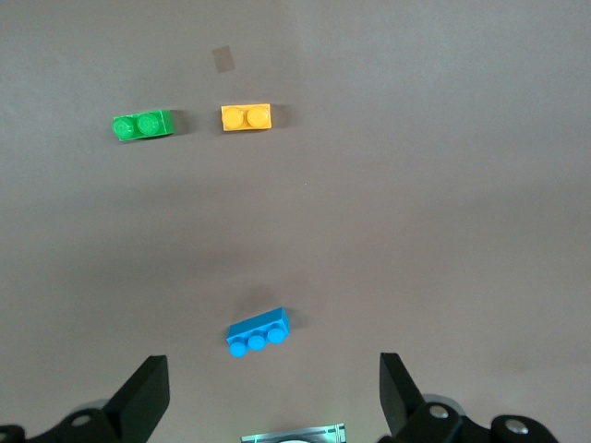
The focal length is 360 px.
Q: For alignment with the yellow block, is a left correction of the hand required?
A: yes
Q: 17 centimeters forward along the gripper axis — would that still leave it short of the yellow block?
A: yes
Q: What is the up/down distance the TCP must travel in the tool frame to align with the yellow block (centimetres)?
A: up: 17.2 centimeters
